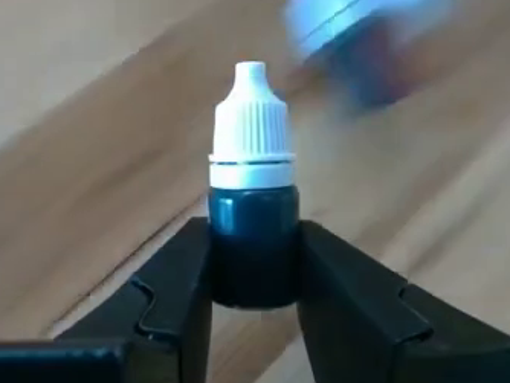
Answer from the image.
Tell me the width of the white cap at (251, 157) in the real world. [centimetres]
Approximately 1.5 centimetres.

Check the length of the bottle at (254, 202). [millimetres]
51 millimetres end to end.

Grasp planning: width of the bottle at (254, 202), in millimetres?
Around 17 millimetres, I'd say.

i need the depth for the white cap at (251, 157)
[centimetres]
Looks like 9.6 centimetres.

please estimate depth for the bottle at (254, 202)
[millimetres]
95 millimetres.

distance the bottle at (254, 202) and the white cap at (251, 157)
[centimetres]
The distance is about 0.9 centimetres.

